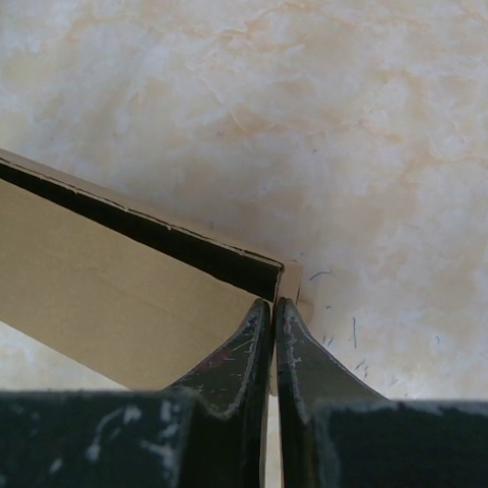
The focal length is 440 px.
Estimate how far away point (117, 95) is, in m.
0.414
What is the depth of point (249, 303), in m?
0.183
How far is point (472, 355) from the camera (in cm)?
34.8
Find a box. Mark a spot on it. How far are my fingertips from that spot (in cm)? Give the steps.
Where the fingertips would meet: pixel (274, 307), depth ~ 14.9 cm
Box: pixel (101, 275), depth ~ 19.3 cm
Forward = object depth - fingertip depth = 19.3 - 14.9 = 4.4 cm
Right of the fingertips ~ -7.7 cm
Down from the fingertips ~ -0.8 cm
Total distance = sqrt(forward**2 + right**2 + down**2) = sqrt(4.4**2 + (-7.7)**2 + (-0.8)**2) = 8.9 cm
